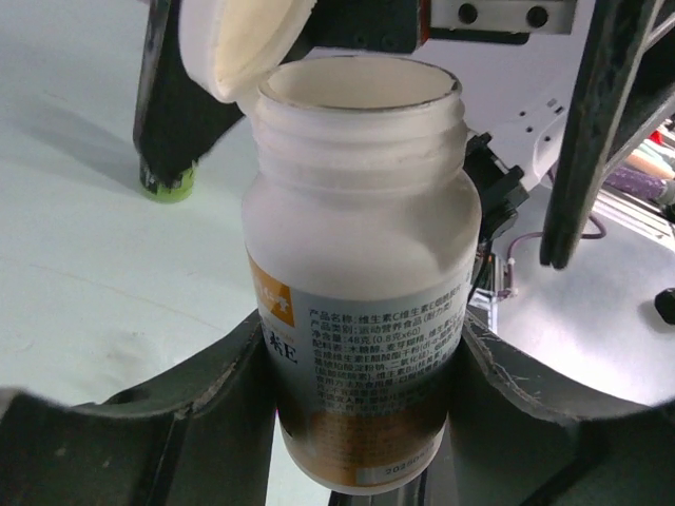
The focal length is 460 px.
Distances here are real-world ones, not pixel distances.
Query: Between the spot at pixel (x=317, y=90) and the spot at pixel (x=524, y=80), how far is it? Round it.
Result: Close to 38 cm.
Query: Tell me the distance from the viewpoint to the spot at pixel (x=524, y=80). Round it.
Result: It's about 40 cm away.
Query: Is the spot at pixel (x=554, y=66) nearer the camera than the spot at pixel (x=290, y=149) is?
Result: No
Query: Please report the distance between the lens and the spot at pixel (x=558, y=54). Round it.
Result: 38 cm.
